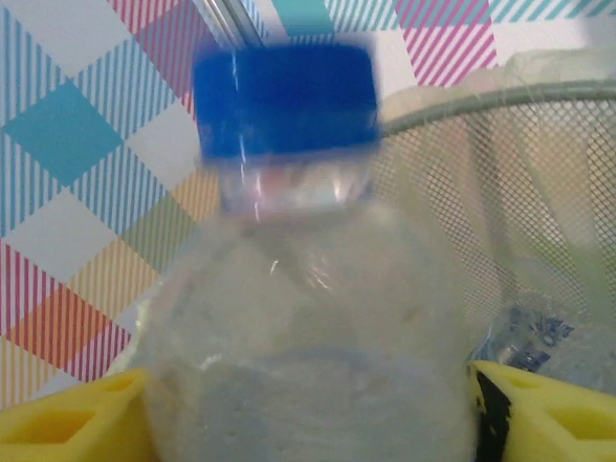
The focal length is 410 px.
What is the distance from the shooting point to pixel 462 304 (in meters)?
0.283

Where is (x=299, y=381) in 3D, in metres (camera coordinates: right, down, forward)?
(-0.002, 0.026, 0.071)

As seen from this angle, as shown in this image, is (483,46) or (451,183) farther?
(483,46)

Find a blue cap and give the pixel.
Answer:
(287, 102)

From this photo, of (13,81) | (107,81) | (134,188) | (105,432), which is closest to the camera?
(105,432)

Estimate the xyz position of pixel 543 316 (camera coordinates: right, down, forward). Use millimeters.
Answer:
(149, 55, 258)

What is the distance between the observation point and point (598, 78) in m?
0.163

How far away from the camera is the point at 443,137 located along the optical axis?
207mm

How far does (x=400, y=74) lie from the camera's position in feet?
1.330

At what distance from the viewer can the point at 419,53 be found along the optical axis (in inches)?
14.56

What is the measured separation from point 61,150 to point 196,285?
18.77 inches

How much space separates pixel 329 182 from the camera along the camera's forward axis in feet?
0.292

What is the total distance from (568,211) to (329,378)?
19.0 centimetres

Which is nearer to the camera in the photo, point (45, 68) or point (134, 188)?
point (45, 68)

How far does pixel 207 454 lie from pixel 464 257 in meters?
0.222

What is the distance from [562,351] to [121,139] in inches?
19.66

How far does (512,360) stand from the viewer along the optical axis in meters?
0.251

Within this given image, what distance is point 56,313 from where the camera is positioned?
523 millimetres
